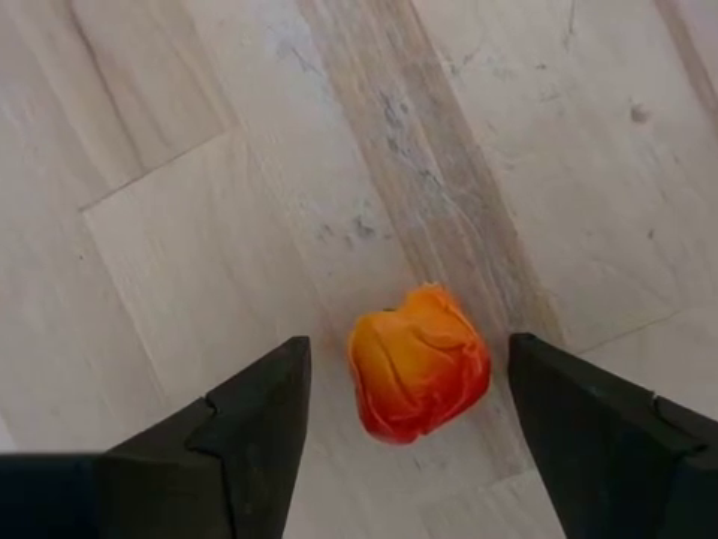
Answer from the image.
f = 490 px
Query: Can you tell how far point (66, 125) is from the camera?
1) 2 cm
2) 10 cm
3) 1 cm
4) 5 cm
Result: 2) 10 cm
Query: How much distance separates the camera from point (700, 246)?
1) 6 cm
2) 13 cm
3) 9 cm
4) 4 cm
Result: 3) 9 cm
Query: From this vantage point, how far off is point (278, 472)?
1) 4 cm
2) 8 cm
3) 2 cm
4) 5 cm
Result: 2) 8 cm
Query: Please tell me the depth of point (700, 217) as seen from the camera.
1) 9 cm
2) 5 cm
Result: 1) 9 cm
